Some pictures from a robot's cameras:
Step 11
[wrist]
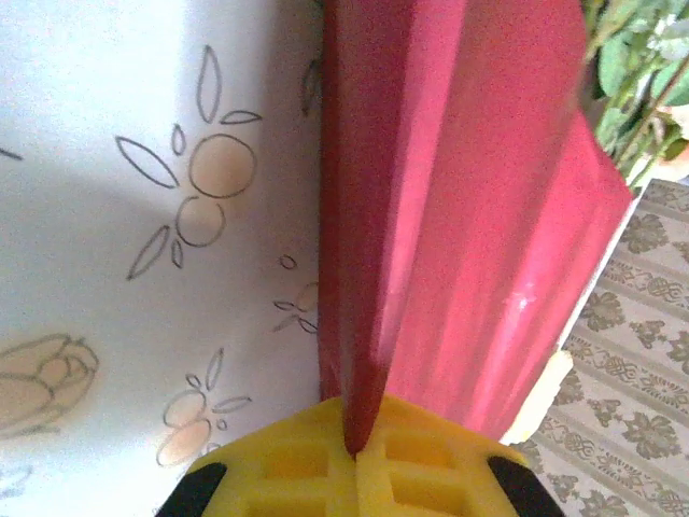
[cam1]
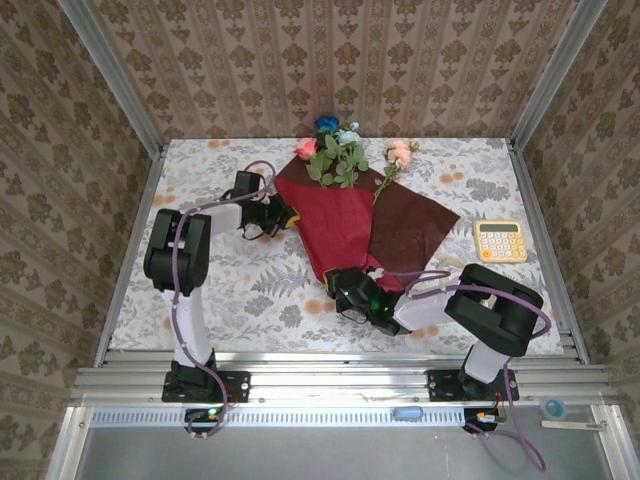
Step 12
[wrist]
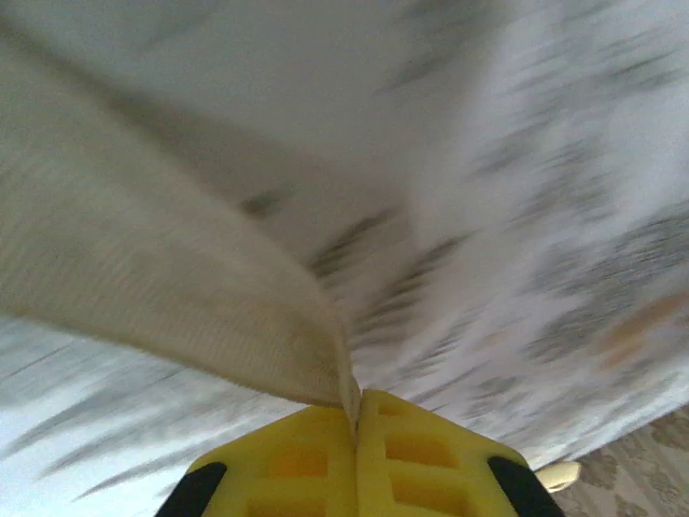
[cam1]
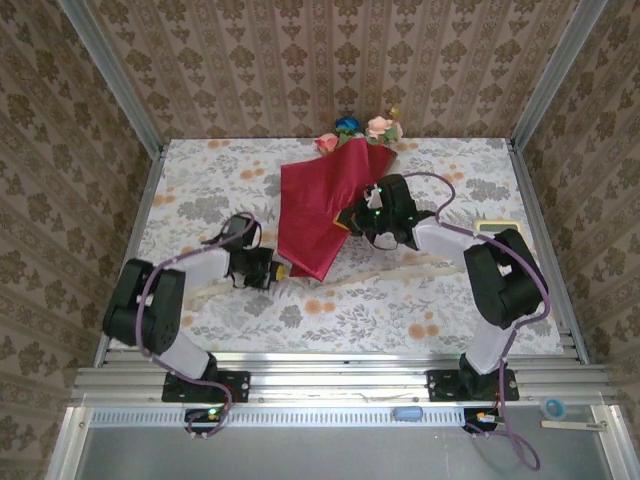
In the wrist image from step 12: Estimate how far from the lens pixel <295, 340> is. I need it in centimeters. It's 7.2 cm away.
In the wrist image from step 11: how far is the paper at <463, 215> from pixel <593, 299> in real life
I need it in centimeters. I get 68.1 cm.
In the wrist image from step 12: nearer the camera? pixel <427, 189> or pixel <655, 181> It's pixel <427, 189>.
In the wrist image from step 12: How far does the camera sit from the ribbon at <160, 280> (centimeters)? Roughly 5.4 cm from the viewpoint.
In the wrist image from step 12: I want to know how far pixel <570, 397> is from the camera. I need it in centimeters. 23.8 cm.
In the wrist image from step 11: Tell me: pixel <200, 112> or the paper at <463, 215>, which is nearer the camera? Pixel <200, 112> is the nearer one.
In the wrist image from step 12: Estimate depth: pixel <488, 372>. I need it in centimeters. 14.2 cm, roughly.
